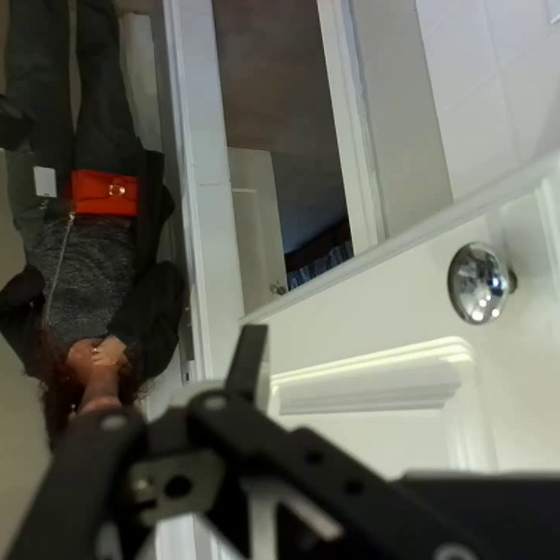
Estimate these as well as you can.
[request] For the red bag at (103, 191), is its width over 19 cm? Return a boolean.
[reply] false
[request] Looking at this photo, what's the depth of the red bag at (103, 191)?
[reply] About 65.0 in.
